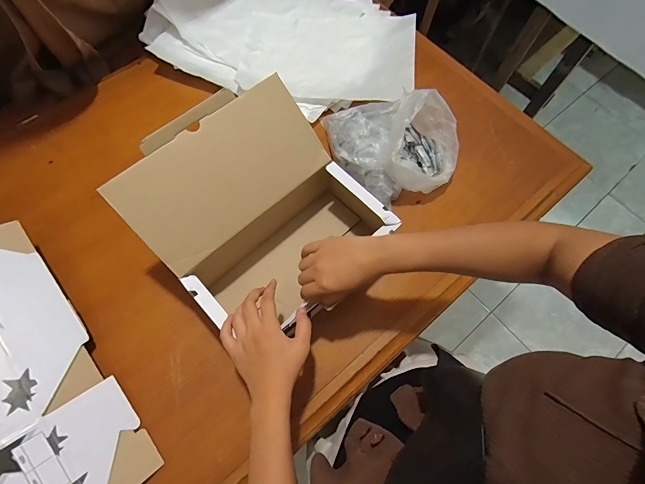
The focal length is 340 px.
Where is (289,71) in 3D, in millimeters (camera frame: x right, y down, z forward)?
(-66, -342, 682)

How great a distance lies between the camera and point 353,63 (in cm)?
68.1

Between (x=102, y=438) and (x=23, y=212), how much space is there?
15.58 inches

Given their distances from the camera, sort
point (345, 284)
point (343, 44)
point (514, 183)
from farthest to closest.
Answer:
point (343, 44) → point (514, 183) → point (345, 284)

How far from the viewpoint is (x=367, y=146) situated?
561 millimetres

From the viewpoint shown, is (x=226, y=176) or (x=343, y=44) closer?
(x=226, y=176)

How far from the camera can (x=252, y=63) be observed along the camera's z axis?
679mm

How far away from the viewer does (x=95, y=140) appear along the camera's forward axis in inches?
26.29

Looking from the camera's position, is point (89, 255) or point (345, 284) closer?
point (345, 284)

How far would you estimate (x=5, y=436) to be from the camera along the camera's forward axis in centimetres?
40.7

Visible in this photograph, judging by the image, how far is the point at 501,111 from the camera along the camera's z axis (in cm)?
67.1

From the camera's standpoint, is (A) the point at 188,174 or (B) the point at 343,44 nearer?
(A) the point at 188,174

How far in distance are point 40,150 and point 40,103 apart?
116 millimetres

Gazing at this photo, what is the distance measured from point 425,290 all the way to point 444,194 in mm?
186

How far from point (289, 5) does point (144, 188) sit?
1.832ft

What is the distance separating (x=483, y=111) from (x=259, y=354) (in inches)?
24.19

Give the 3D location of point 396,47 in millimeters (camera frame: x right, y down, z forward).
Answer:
(145, -381, 665)

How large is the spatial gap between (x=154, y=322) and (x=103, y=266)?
0.132 m

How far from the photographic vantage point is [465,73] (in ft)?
2.324

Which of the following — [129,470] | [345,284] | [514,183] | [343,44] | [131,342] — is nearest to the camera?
[345,284]

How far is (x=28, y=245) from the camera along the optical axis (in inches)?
20.00

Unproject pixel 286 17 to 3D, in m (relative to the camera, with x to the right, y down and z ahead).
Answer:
(-0.077, -0.478, 0.725)

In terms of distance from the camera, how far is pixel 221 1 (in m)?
0.731
